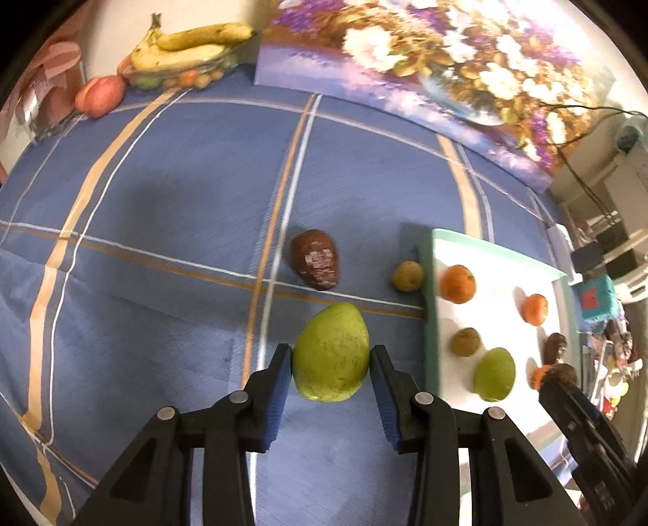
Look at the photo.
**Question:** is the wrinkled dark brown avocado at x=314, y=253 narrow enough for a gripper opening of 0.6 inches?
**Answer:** no

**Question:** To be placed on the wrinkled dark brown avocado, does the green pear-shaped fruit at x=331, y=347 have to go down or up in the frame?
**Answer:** up

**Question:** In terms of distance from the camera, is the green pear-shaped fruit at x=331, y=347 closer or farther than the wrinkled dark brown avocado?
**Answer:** closer

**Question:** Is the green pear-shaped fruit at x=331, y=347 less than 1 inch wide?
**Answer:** no

